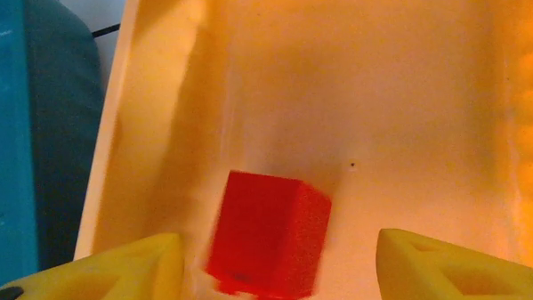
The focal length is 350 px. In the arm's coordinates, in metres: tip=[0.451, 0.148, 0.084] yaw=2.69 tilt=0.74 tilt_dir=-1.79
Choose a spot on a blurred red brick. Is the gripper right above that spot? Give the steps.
Blurred red brick: pixel (269, 238)
Where the gripper would land: (294, 241)
Error right in the picture ≈ -0.008 m
Error up in the picture ≈ 0.001 m
Picture right, in the arm's axes = (cos(yaw), sin(yaw)) = (cos(2.69), sin(2.69)) = (-0.900, 0.436)
Picture up, in the arm's axes = (-sin(yaw), cos(yaw)) = (-0.436, -0.900)
Move = error right * picture right + error up * picture up = -0.008 * (-0.900, 0.436) + 0.001 * (-0.436, -0.900) = (0.007, -0.004) m
Goal = tip + move = (0.451, 0.148) + (0.007, -0.004) = (0.458, 0.144) m
Distance to move = sqrt(0.007^2 + (-0.004)^2) = 0.008 m
Lined up (within 0.02 m)? 0.008 < 0.02, so yes
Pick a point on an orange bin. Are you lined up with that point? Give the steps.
Orange bin: pixel (367, 81)
Where the gripper would land: (294, 241)
Error right in the picture ≈ 0.032 m
Error up in the picture ≈ 0.068 m
Picture right, in the arm's axes = (cos(yaw), sin(yaw)) = (cos(2.69), sin(2.69)) = (-0.900, 0.436)
Picture up, in the arm's axes = (-sin(yaw), cos(yaw)) = (-0.436, -0.900)
Move = error right * picture right + error up * picture up = 0.032 * (-0.900, 0.436) + 0.068 * (-0.436, -0.900) = (-0.058, -0.047) m
Goal = tip + move = (0.451, 0.148) + (-0.058, -0.047) = (0.393, 0.101) m
Distance to move = sqrt((-0.058)^2 + (-0.047)^2) = 0.075 m
Lined up (within 0.02 m)? 0.075 >= 0.02, so no
